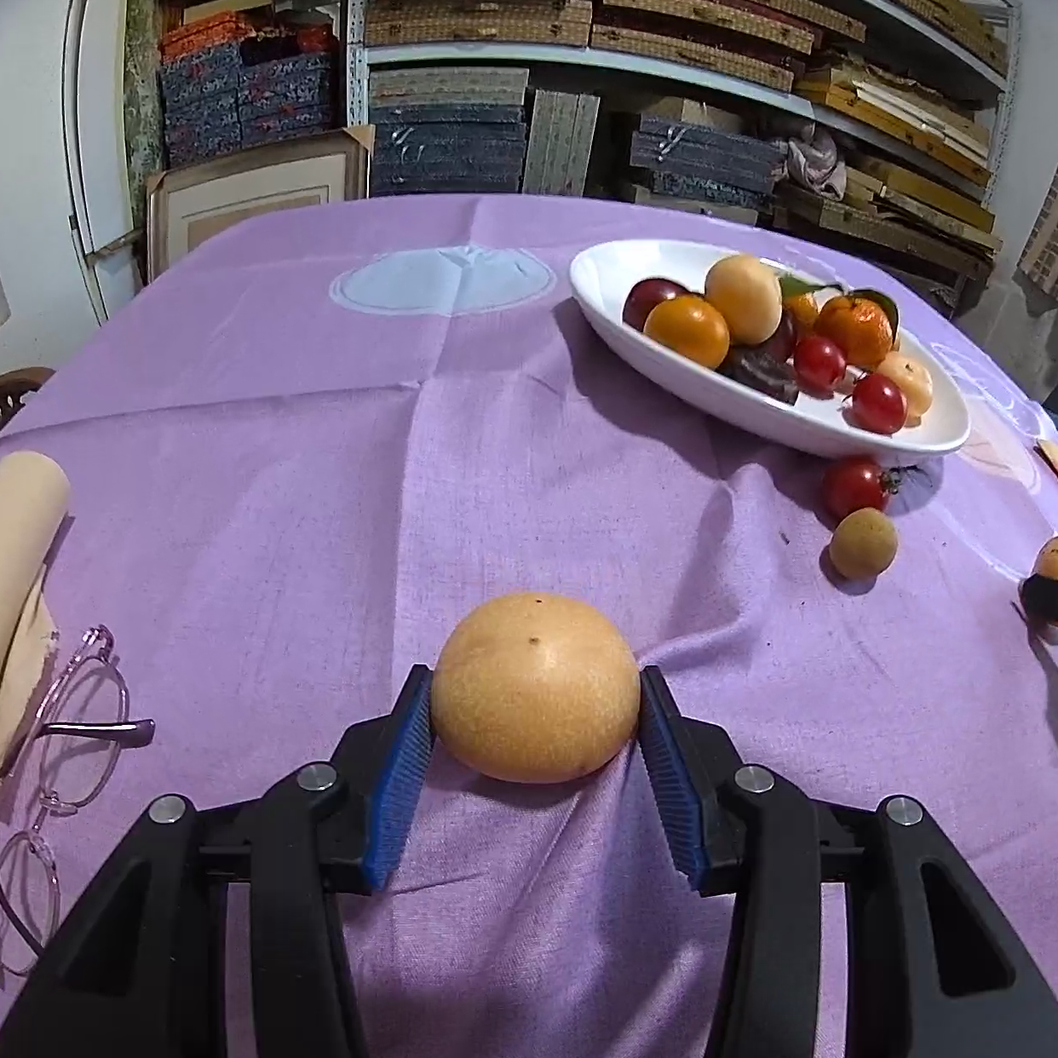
If the purple cloth at (301,481) were slid to the round tan pear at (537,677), which way would it move in the image, down or up?
=> down
Answer down or up: on screen, which way is the round tan pear from the small red tomato at (877,404)?
=> down
Is a finger opening of 5.6 cm too small for the round tan pear?
=> no
Against the round tan pear, is the small red tomato at (877,404) farther from or nearer to the camera? Reply farther or closer.
=> farther
which way does the white plate at (603,273) need to move to get to the purple cloth at (301,481)? left or right?
=> left
Relative to the round tan pear, is the small red tomato at (877,404) on the left or the right in the image?
=> right
in the picture, is the round tan pear down or up relative to the white plate at (603,273)?
=> down
